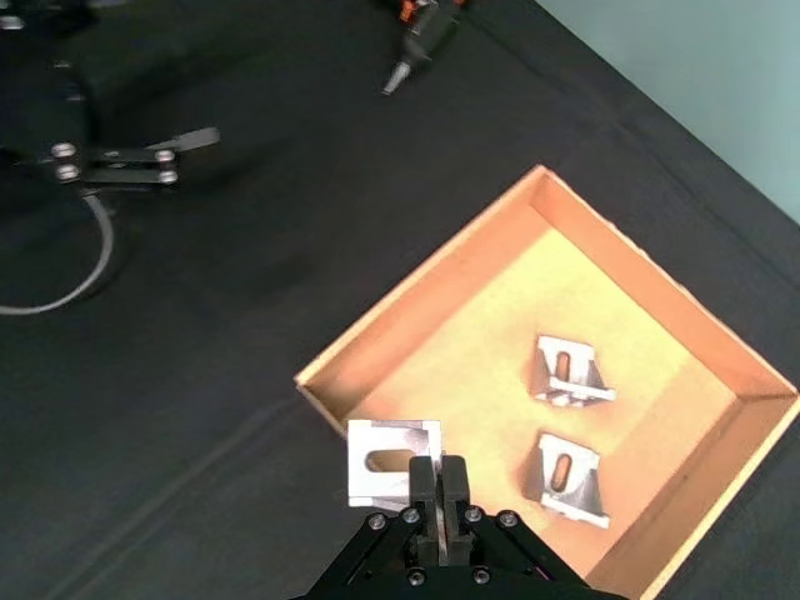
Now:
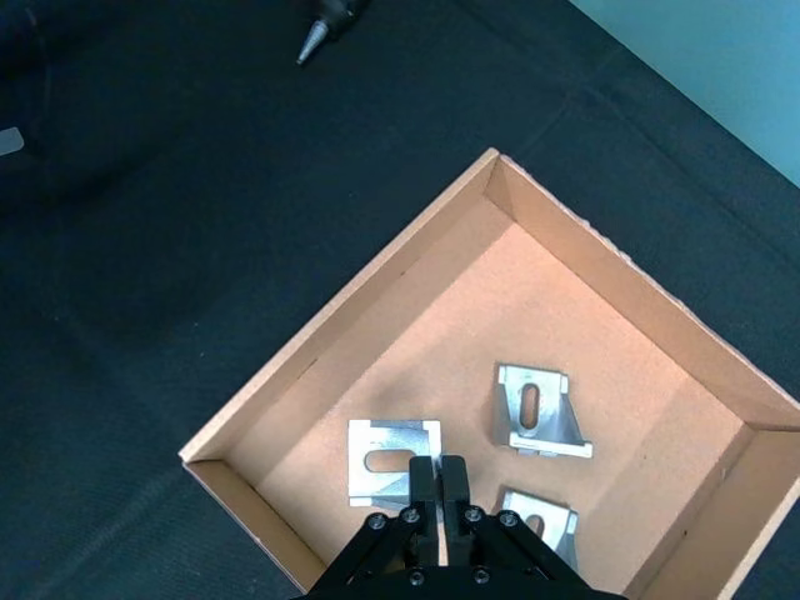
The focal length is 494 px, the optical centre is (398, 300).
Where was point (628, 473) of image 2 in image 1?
[640, 428]
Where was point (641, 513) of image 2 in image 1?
[651, 460]
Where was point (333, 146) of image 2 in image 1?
[409, 159]
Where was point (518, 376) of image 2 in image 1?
[553, 345]
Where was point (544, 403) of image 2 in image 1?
[574, 367]
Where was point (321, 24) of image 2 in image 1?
[405, 65]
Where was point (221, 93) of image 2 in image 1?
[322, 113]
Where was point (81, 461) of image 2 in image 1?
[205, 390]
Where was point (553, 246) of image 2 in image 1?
[584, 246]
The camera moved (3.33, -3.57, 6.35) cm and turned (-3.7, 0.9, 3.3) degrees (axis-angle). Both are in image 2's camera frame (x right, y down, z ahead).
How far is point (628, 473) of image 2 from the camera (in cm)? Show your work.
Same point in image 1: (640, 428)
Lens distortion: small
With the camera's turn undone = (640, 428) rotated by (3.7, -0.9, -3.3) degrees = (633, 380)
Parallax in y = 380 - 473 = -93 px
Pixels from centre = 380 - 300 = 80 px
Depth = (focal length * move down - pixels from centre * move ahead) / parallax = (494 * (-3.57) - 80 * 6.35) / (-93) = (-1763.58 - 508) / (-93) = -2271.58 / (-93) = 24.4 cm
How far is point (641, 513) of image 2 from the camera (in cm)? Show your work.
Same point in image 1: (651, 460)
Lens distortion: small
With the camera's turn undone = (651, 460) rotated by (3.7, -0.9, -3.3) degrees = (645, 410)
Parallax in y = 410 - 513 = -103 px
Pixels from centre = 410 - 300 = 110 px
Depth = (focal length * move down - pixels from centre * move ahead) / parallax = (494 * (-3.57) - 110 * 6.35) / (-103) = (-1763.58 - 698.5) / (-103) = -2462.08 / (-103) = 23.9 cm
